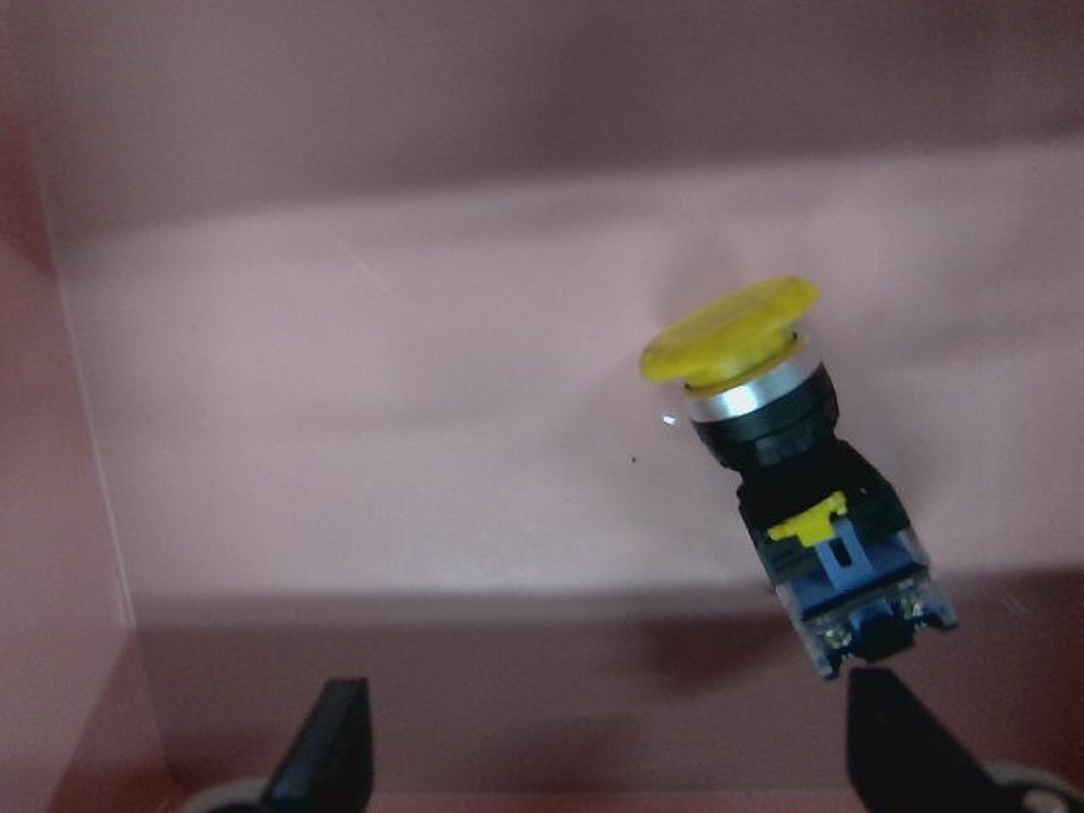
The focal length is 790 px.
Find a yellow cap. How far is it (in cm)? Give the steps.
Pixel: (717, 348)
Edge pixels: (651, 380), (817, 297)
Apparent size = √((817 - 651)² + (380 - 297)²) = 186 px
Real size ≈ 3.6 cm
Distance = focal length × real size / apparent size = 790 × 3.6 / 186 = 15.3 cm
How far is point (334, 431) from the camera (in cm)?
19.6
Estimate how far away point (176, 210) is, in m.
0.187
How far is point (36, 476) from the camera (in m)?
0.189
